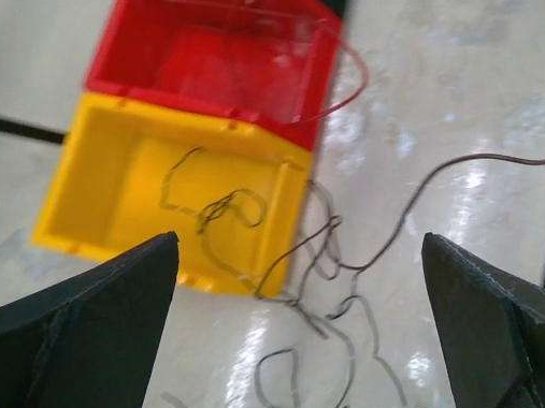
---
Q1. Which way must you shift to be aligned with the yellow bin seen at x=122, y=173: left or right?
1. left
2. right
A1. 1

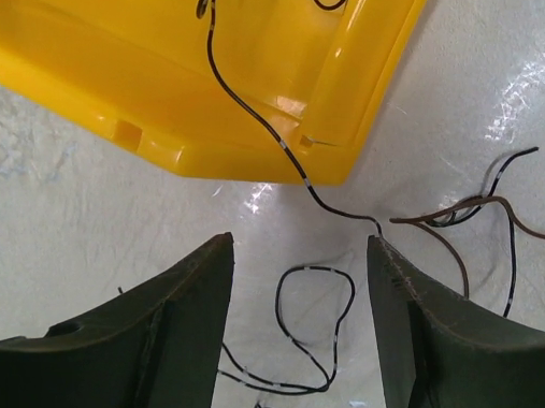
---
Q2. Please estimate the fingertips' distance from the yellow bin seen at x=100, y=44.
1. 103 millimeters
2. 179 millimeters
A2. 1

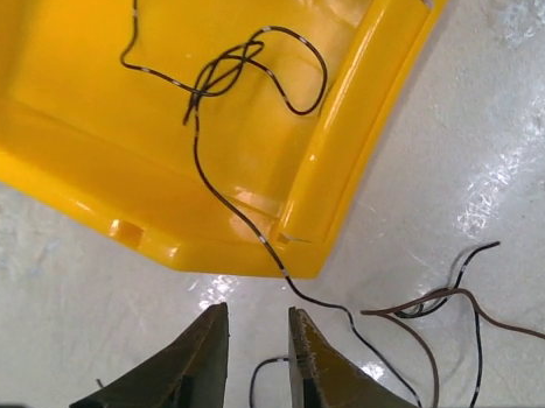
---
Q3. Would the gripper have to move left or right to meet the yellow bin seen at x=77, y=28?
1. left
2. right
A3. 1

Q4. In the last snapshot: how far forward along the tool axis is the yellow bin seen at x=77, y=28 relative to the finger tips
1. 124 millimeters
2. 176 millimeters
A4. 1

